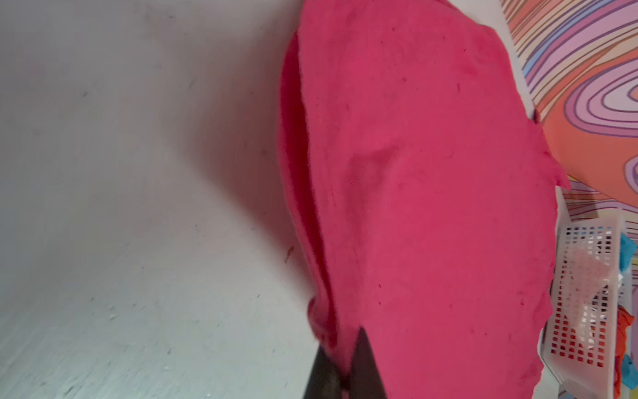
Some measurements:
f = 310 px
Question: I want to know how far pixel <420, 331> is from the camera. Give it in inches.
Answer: 11.3 in

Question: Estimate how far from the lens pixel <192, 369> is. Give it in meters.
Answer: 0.173 m

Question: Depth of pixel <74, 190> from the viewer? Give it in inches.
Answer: 5.4 in

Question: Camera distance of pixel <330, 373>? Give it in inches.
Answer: 3.1 in

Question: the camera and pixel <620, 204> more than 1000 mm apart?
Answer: No

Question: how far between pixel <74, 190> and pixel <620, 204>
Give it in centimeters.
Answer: 96.9 cm

